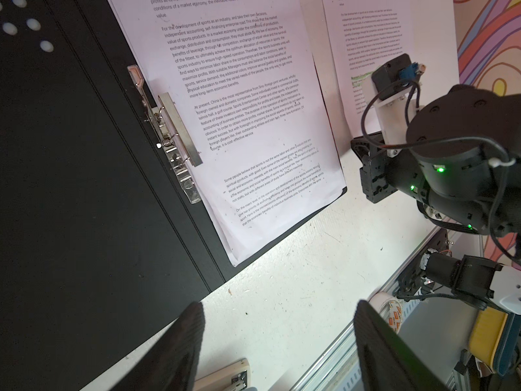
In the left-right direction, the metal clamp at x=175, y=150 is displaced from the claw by 4.1 inches to the left.
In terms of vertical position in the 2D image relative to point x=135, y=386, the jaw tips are further up.
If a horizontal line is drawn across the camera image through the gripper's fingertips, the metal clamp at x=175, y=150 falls above it.
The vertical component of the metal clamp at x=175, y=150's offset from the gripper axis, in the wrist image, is 0.8 inches up.
